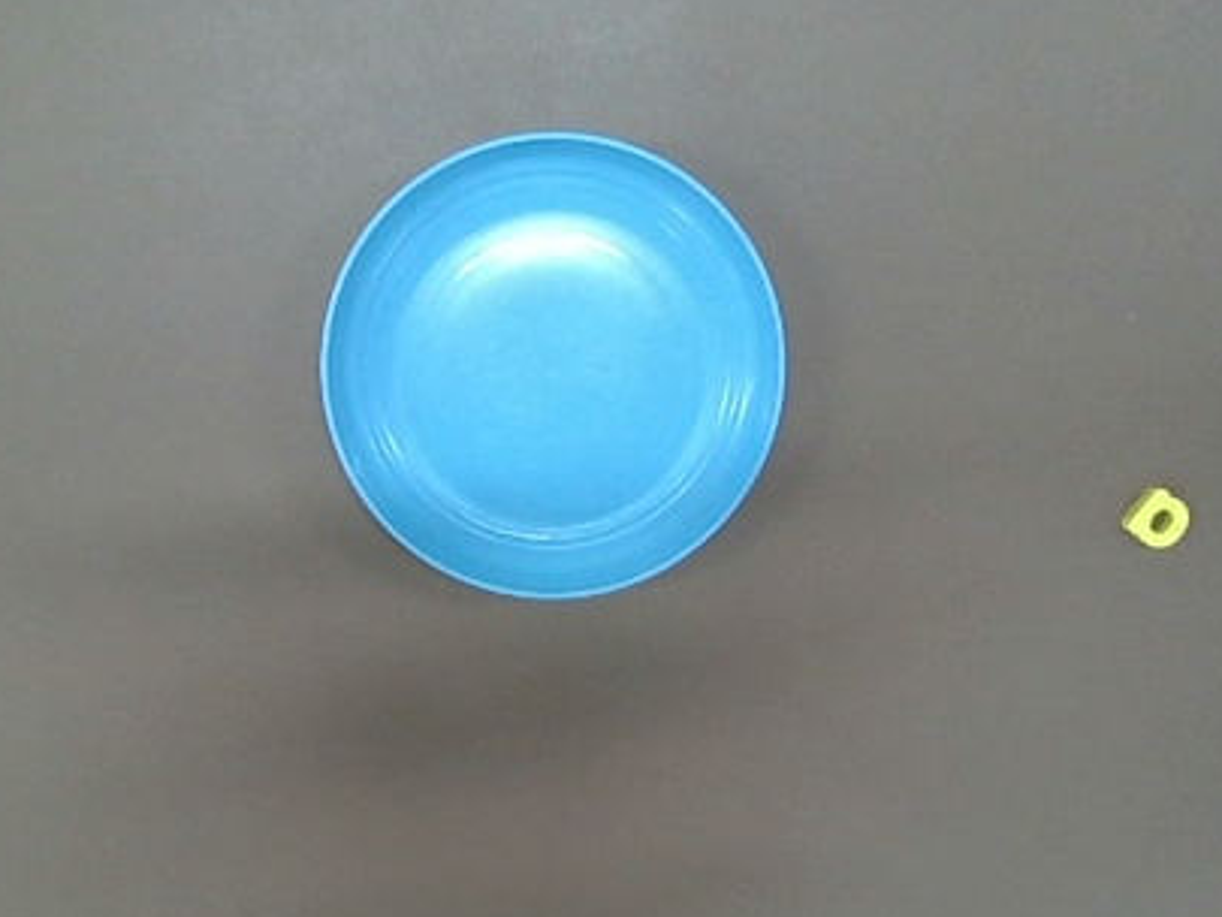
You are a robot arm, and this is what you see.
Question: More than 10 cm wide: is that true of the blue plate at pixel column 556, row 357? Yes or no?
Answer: Yes.

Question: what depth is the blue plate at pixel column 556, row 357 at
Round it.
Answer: 51 cm.

